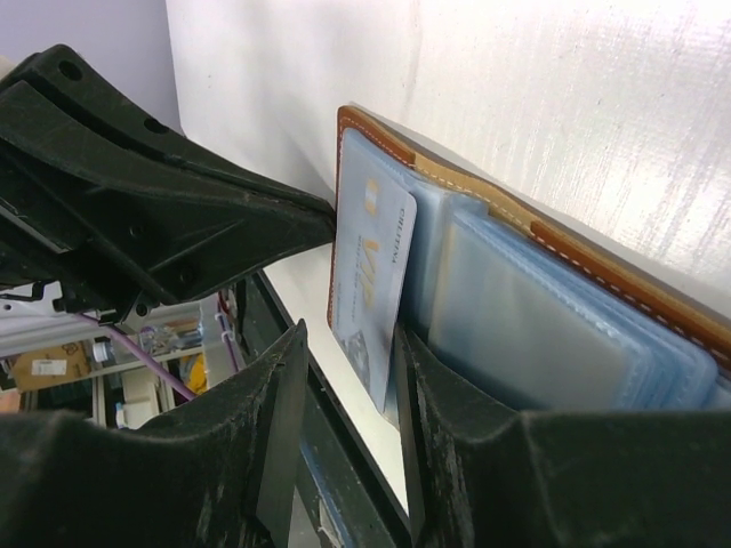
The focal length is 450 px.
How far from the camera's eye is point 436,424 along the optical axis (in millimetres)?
70

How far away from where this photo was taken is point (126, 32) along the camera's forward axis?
1.917 feet

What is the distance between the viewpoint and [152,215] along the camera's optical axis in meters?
0.18

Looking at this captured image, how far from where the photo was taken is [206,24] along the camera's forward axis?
369mm

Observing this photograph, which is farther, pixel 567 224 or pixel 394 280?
pixel 394 280

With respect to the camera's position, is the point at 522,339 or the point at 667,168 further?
the point at 522,339

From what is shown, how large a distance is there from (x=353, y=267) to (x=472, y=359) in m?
0.07

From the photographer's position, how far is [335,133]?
0.603 ft

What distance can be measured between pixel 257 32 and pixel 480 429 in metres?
0.26

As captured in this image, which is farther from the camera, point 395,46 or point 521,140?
point 395,46

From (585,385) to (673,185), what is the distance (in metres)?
0.04

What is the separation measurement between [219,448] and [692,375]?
2.84 inches

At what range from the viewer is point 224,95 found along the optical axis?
0.35 metres

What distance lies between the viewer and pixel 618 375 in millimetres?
76

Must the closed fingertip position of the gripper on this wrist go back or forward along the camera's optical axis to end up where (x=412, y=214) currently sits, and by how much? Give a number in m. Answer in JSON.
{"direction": "back", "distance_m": 0.030}

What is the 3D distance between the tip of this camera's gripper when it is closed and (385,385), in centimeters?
2.4

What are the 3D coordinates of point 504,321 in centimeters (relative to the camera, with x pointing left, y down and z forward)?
(-3.0, 1.0, 9.9)

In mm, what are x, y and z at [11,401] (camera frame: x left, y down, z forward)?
(1739, 608, 2160)

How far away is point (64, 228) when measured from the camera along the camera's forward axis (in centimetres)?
16.1

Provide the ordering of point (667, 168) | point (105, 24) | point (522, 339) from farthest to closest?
point (105, 24)
point (522, 339)
point (667, 168)

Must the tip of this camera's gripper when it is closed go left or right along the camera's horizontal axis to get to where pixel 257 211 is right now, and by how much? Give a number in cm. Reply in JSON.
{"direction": "left", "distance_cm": 3.8}

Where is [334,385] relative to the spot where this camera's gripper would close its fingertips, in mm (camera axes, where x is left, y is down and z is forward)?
(12, 39, 91)

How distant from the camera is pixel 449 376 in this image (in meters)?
0.10

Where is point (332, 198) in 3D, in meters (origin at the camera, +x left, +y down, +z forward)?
(0.016, -0.034, 0.197)

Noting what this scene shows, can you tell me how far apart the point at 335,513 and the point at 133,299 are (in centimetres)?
18.3

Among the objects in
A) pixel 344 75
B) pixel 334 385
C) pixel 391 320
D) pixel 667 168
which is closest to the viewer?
pixel 667 168
